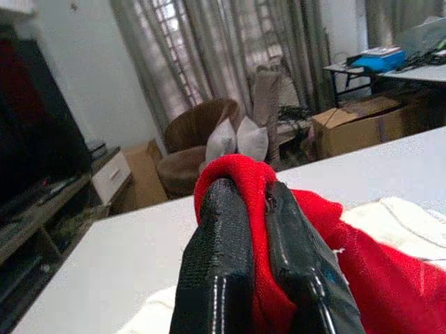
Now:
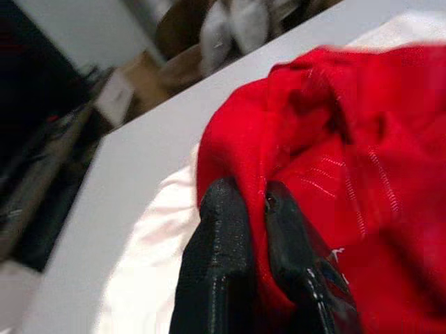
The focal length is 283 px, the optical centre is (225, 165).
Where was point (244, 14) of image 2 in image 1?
[249, 136]
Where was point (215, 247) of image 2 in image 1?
on the gripper
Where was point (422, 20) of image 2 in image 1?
[405, 203]
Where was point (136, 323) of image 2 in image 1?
out of view
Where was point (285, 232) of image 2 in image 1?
on the gripper
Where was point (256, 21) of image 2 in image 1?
[258, 144]
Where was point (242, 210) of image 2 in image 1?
on the gripper
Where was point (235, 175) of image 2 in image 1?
on the gripper
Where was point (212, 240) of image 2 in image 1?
on the gripper
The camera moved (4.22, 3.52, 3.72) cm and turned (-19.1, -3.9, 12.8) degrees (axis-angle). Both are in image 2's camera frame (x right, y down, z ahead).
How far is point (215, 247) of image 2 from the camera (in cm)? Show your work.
In image 1: it moves with the camera, so can't triangulate
Depth by eye ≈ 6.1 cm
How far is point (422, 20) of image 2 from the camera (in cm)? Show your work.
In image 1: (405, 203)
Lens distortion: small
With the camera's turn undone = (405, 203) rotated by (19.1, 3.9, -12.8) degrees = (434, 61)
Disparity in y = 61 - 20 = 41 px
Pixels from centre = 61 - 165 = -104 px
Depth = (focal length × move down - pixels from centre × move ahead) / disparity = (283 × 3.52 - (-104) × 3.72) / 41 = (996.16 - (-386.88)) / 41 = 1383.04 / 41 = 33.7 cm
